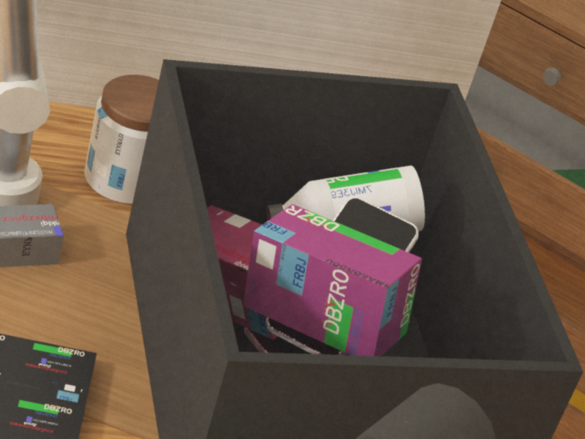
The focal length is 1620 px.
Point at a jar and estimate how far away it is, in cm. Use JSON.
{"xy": [120, 136], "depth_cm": 164.6}
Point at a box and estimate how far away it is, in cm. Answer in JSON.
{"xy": [331, 282], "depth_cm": 135.3}
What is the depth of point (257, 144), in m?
1.606
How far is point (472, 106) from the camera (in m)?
2.626
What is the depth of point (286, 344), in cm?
157.5
